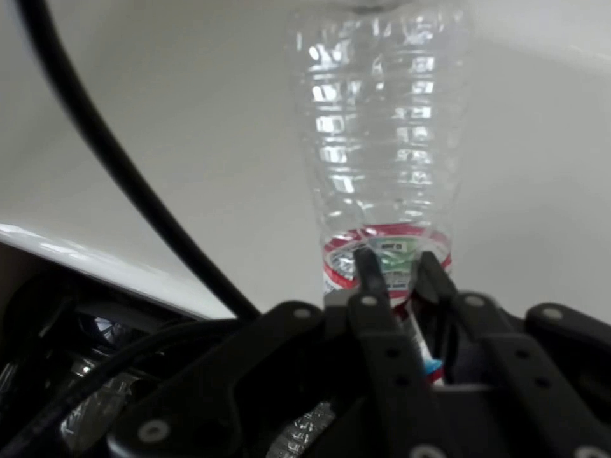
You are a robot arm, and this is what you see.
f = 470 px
(1) Of the two, the dark container @ (83, 356) and the point at (563, 84), which is closest to the camera?
Solution: the point at (563, 84)
(2) Roughly how far is the point at (219, 378) from the dark container @ (83, 356) in the actual scene? In cm, please.
Solution: I'd say 33.8 cm.
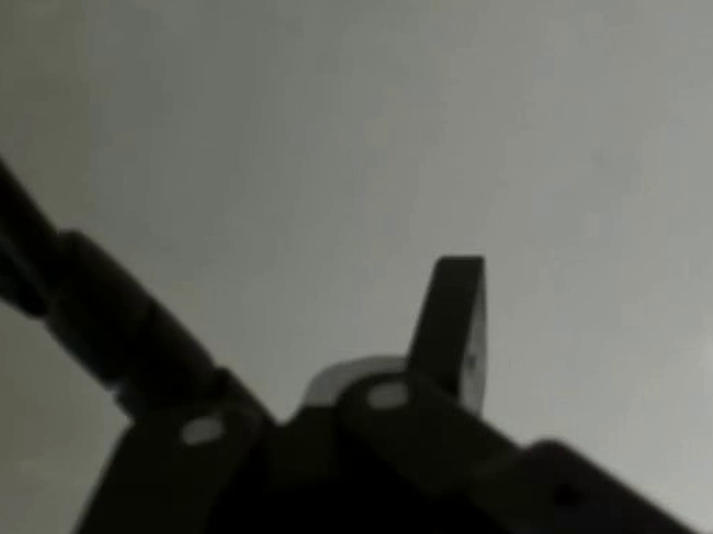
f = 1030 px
(3) Of the two, the point at (189, 38) and the point at (35, 374), which is closest to the camera?
Solution: the point at (189, 38)
(4) Roughly how far is the sink @ (498, 138) from the point at (272, 371) in the actual scene? In cm, please.
Solution: I'd say 13.9 cm.
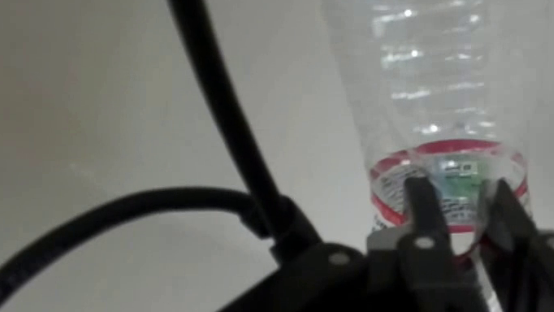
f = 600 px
(5) Of the two, the point at (348, 121) and the point at (460, 223), which is closest to the camera?
Solution: the point at (460, 223)
(6) Roughly how far is the point at (284, 46) from the point at (320, 148) in the actual scene? In cm, please.
Solution: I'd say 5.8 cm.
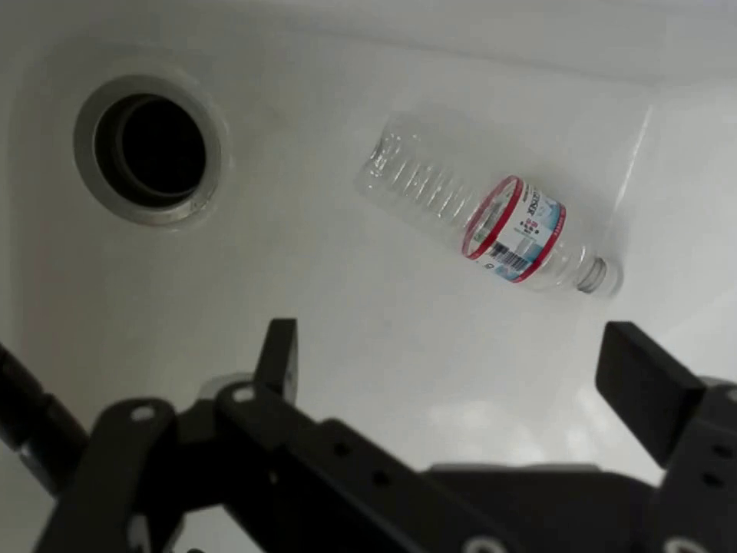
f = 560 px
(7) Roughly how far is the point at (335, 477) from the sink @ (305, 253) in the actual scene? In cm, please.
Solution: I'd say 36.9 cm.
